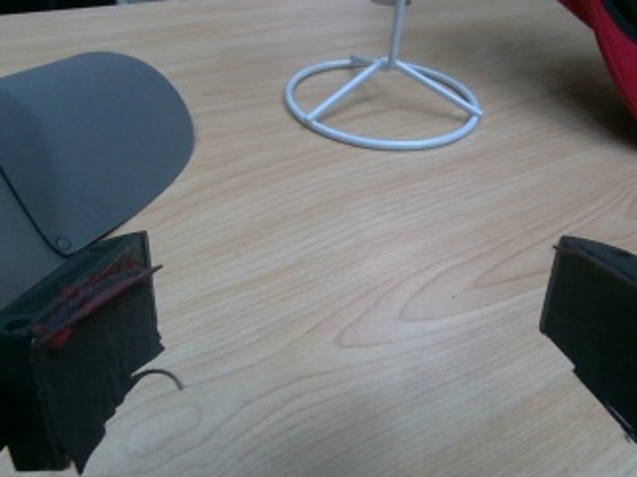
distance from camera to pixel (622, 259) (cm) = 7.9
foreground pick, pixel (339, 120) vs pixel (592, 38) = pixel (339, 120)
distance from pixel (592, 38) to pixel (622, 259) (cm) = 47.6
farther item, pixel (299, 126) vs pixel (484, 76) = pixel (484, 76)
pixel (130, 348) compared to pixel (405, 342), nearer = pixel (130, 348)
